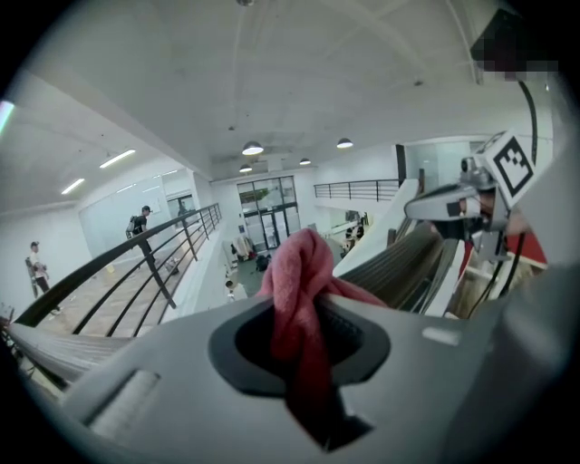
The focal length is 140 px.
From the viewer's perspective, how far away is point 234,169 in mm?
6348

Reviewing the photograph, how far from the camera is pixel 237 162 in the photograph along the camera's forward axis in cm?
630.9

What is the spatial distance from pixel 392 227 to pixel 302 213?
6.265 meters

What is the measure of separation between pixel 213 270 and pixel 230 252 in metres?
5.231

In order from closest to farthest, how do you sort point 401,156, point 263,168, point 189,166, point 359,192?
point 189,166 < point 401,156 < point 359,192 < point 263,168

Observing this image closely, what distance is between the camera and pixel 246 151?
9.646ft

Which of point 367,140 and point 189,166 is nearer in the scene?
point 189,166

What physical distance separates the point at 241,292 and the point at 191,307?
232.1cm

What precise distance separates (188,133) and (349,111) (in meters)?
4.787

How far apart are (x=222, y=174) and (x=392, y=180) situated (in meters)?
7.434

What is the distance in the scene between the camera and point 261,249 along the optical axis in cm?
817.3

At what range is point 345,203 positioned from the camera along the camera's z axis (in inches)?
249.17

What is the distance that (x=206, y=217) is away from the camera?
4.128 meters

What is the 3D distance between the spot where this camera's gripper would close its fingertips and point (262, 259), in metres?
5.500

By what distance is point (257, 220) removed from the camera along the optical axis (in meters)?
7.769

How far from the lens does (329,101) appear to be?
3107mm

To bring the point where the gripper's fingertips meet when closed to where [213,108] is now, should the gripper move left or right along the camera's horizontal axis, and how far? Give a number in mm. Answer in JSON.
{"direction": "left", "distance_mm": 1975}

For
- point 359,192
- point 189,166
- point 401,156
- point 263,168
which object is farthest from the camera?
point 263,168

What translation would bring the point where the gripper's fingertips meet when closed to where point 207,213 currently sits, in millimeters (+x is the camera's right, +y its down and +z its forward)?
(-2770, -461, 3997)

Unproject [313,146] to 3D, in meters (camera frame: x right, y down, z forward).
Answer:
(1.226, -4.393, 6.838)

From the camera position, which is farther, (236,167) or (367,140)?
(236,167)

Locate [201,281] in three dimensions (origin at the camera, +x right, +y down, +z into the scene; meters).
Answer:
(-1.206, 0.756, 1.567)

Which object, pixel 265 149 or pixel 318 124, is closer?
pixel 318 124

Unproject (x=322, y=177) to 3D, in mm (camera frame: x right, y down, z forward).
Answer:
(1828, -2845, 7589)

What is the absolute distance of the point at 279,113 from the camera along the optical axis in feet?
11.516

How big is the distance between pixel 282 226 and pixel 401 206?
6.631 meters

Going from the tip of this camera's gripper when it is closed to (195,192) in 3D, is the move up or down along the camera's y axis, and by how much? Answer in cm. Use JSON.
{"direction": "up", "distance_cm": 103.1}
